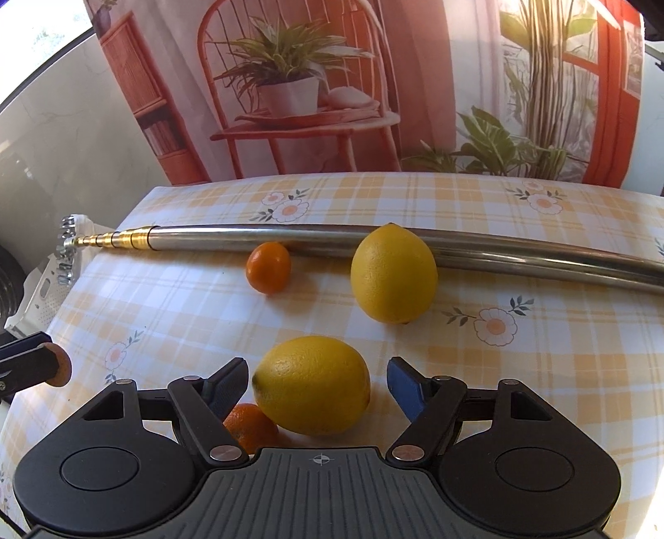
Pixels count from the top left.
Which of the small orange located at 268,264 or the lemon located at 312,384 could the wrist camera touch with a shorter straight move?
The lemon.
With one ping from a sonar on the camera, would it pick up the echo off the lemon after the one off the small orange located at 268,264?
No.
